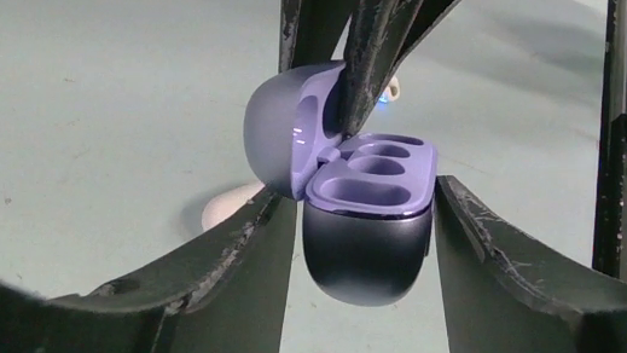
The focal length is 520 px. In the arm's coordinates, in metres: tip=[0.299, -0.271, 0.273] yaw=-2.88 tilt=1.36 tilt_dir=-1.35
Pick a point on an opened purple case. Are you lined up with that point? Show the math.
Opened purple case: at (366, 249)
Spot straight below the gripper: (362, 188)
Error right in the picture ≈ -0.006 m
Error up in the picture ≈ -0.026 m
Picture right, in the arm's axes = (cos(yaw), sin(yaw)) = (cos(-2.88), sin(-2.88)) = (-0.966, -0.259)
Picture up, in the arm's axes = (-sin(yaw), cos(yaw)) = (0.259, -0.966)
Move = error right · picture right + error up · picture up = -0.006 · (-0.966, -0.259) + (-0.026) · (0.259, -0.966) = (-0.001, 0.027) m
Goal = tip + move = (0.299, -0.271) + (-0.001, 0.027) = (0.298, -0.244) m
Length of the move = √((-0.001)² + 0.027²) = 0.027 m
Lined up (within 0.02 m)? 0.027 ≥ 0.02, so no
